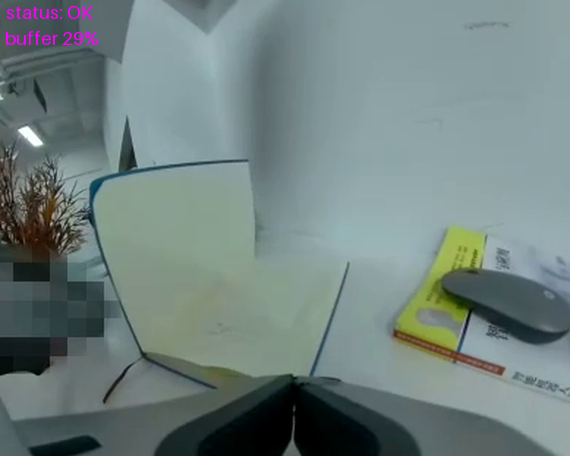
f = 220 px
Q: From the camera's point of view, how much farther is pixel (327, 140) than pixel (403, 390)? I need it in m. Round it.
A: 0.25
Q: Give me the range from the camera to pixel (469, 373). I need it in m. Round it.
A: 0.10
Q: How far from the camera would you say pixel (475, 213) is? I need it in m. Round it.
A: 0.22
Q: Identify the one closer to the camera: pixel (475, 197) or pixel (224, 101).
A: pixel (475, 197)
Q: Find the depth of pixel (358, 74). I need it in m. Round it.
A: 0.28
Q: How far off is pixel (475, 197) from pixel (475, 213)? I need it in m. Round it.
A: 0.02
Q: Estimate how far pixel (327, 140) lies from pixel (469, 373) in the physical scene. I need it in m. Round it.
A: 0.35
